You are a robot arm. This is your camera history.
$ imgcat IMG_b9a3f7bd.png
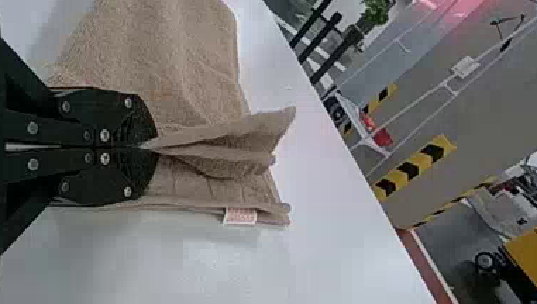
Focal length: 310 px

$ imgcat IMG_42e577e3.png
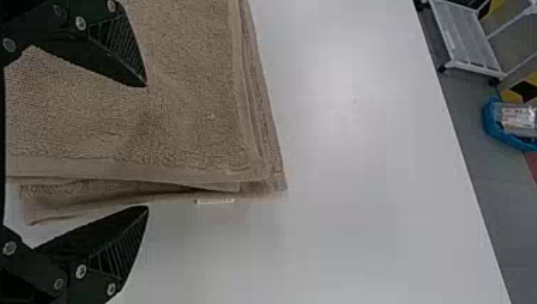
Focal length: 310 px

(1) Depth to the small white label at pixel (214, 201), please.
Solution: around 0.7 ft
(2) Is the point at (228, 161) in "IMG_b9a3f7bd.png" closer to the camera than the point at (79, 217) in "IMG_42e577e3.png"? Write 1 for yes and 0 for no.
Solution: 0
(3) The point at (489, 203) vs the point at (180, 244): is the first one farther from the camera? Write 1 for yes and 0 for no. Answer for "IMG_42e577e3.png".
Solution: 1
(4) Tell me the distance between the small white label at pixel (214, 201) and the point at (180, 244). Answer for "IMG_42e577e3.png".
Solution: around 0.1 ft
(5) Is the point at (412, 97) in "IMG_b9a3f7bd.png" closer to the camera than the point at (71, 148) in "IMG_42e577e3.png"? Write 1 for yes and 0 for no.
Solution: 0
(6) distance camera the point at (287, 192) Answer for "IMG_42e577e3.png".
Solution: around 0.8 ft
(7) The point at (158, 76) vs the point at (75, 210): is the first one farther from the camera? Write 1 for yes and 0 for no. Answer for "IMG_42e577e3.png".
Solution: 1
